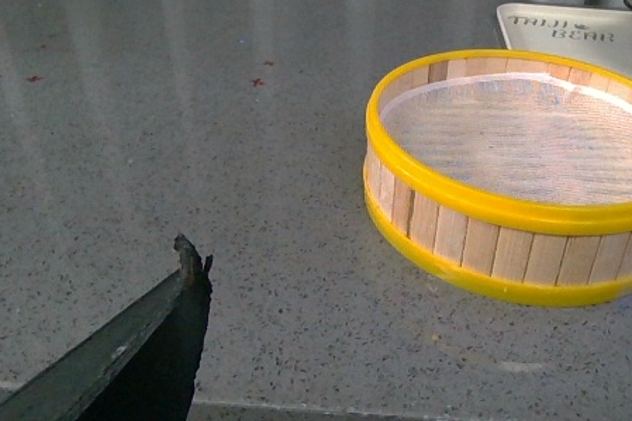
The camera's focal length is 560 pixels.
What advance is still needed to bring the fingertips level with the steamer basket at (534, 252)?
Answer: 6.1 inches
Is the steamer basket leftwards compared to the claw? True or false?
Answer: false
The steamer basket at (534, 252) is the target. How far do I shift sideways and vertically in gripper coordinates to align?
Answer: 2.7 inches right; 4.7 inches down
